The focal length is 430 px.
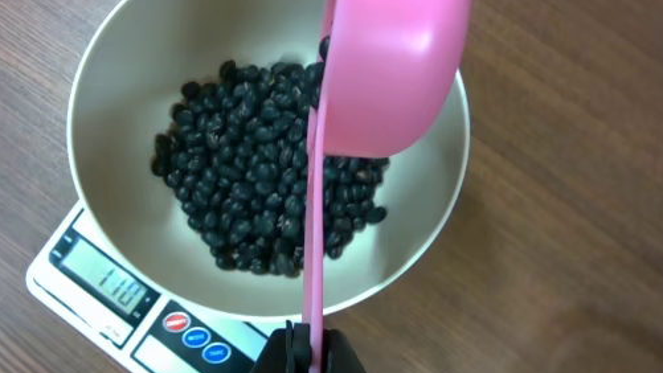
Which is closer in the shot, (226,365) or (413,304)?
(226,365)

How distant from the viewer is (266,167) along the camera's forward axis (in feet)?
0.719

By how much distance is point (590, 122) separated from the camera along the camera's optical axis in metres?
0.306

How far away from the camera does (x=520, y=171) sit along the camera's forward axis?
29.4cm

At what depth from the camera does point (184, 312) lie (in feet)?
0.779

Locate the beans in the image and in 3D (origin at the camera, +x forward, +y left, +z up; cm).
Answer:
(249, 195), at (21.7, 4.2, -0.4)

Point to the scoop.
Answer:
(395, 48)

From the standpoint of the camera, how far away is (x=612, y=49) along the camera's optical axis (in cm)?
31.8

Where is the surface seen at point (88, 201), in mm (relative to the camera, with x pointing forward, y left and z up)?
(165, 97, -6)

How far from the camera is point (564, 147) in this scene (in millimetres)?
300

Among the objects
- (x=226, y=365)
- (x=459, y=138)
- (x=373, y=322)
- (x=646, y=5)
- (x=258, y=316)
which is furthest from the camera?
(x=646, y=5)

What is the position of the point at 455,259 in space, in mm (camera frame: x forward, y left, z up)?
(278, -79, -47)

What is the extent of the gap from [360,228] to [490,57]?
0.554ft

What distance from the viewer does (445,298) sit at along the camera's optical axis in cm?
27.3

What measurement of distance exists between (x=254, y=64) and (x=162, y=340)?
166 millimetres

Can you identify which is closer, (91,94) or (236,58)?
(91,94)

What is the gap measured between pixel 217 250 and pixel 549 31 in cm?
27.9

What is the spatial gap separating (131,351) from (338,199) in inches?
5.71

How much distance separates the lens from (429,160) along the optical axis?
208 mm

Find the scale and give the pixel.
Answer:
[118,292]
